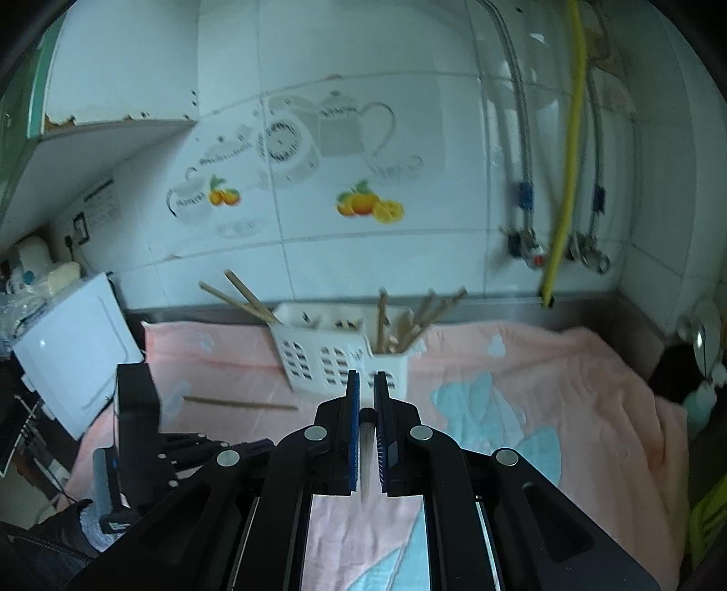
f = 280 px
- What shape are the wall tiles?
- Rectangular
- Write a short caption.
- Gripper facing a basket of wooden sticks
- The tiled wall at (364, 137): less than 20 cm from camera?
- no
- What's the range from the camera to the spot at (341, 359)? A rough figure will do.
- 36 cm
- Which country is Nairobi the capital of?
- Kenya
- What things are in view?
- A white basket, wooden sticks, a pink and blue cloth, a tiled wall, hoses, a cabinet and a black gripper are in view.
